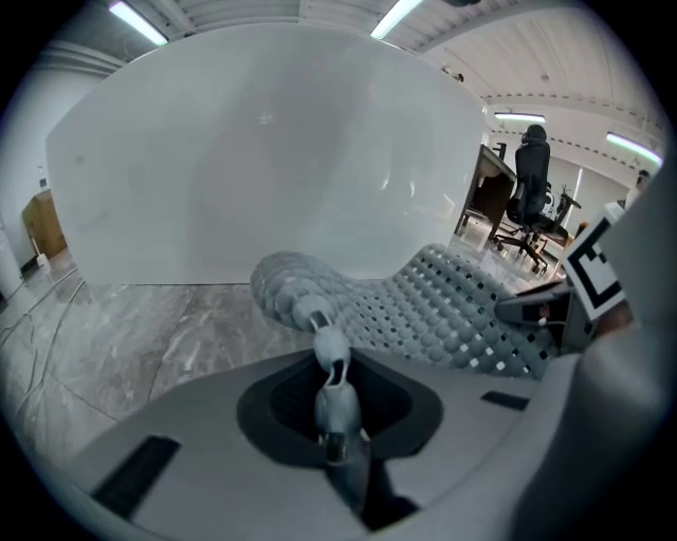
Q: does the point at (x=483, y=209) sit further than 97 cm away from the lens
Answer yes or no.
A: yes
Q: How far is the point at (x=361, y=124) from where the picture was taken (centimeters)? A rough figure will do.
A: 25 cm
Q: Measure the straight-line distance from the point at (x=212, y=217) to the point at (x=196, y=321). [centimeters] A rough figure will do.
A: 21 cm
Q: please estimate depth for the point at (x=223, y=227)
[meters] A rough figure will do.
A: 0.28 m
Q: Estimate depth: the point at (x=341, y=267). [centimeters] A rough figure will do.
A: 40 cm
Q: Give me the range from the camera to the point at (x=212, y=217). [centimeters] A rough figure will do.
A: 27 cm
